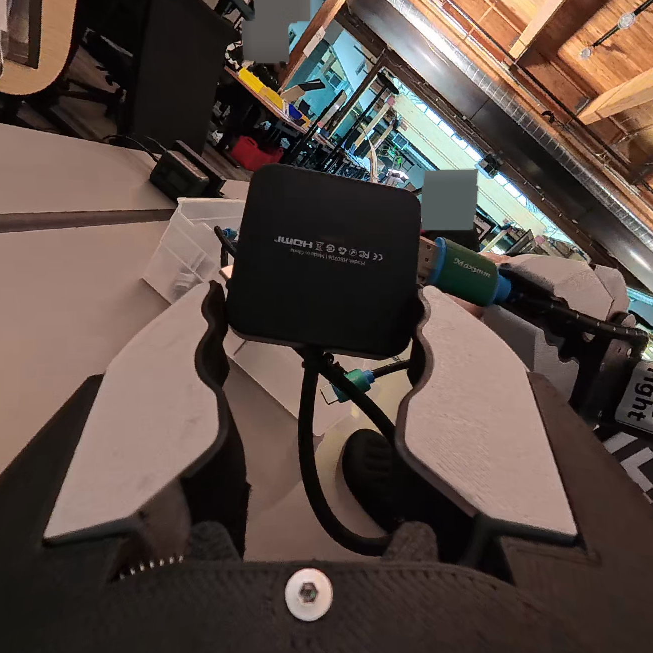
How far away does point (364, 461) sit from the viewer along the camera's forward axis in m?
0.45

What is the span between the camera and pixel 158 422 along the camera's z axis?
0.256ft

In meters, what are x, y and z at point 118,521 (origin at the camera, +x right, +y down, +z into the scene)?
(-0.032, 0.030, 0.062)

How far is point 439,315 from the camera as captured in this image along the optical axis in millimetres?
109

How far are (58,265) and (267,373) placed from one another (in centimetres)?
22.5

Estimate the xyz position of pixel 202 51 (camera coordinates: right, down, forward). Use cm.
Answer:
(-31.4, -69.0, 98.5)

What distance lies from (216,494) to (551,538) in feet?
0.18

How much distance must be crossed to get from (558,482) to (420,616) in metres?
0.03

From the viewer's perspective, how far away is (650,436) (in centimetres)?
22.5

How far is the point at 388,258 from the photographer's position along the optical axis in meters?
0.13

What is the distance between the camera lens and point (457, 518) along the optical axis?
0.07m

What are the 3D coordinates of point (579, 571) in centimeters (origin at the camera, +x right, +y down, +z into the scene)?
(3.5, 3.4, 5.7)

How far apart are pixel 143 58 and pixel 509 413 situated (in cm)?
96.7

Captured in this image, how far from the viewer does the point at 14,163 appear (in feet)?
1.42

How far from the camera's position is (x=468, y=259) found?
0.478 feet

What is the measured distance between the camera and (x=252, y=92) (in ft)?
13.08

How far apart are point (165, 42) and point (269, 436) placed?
34.05 inches
